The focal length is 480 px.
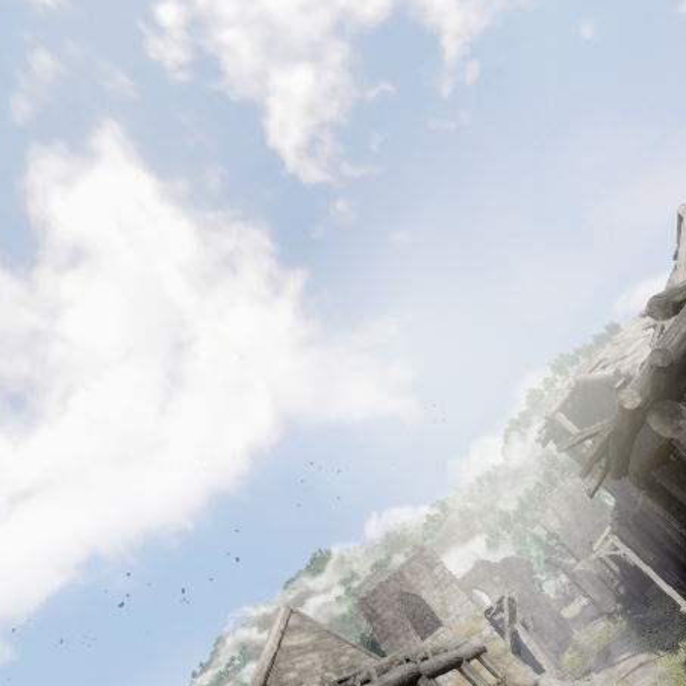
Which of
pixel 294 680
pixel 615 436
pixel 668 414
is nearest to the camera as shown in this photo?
pixel 668 414

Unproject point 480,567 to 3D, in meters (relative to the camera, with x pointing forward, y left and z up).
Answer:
(50.27, -14.49, -23.92)

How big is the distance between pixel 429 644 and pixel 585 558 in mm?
27318

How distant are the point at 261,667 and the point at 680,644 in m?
18.3

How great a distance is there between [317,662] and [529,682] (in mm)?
16756

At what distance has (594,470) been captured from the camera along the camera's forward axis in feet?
89.2

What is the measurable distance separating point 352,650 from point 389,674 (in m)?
4.67

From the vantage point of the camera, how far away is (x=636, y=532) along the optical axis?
90.4 feet

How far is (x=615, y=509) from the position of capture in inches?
1193

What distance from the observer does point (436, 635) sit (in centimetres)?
2780

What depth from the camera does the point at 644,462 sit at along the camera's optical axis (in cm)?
884

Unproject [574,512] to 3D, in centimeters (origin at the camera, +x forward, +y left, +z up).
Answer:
(4960, -2374, -1767)

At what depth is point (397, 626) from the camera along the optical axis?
2884 cm

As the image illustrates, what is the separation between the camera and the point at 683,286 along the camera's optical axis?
8.29 metres

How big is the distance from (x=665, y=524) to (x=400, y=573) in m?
15.1

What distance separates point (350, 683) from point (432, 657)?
205 inches

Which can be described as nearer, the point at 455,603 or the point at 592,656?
the point at 455,603

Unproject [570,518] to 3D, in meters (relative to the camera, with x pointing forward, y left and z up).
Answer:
(49.51, -23.25, -18.28)

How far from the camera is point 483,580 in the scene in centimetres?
4957

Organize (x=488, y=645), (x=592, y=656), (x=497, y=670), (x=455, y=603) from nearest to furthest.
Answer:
(x=497, y=670), (x=488, y=645), (x=455, y=603), (x=592, y=656)

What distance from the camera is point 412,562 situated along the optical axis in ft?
99.9

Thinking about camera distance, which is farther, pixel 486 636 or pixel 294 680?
pixel 486 636

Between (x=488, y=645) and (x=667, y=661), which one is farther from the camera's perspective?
(x=488, y=645)
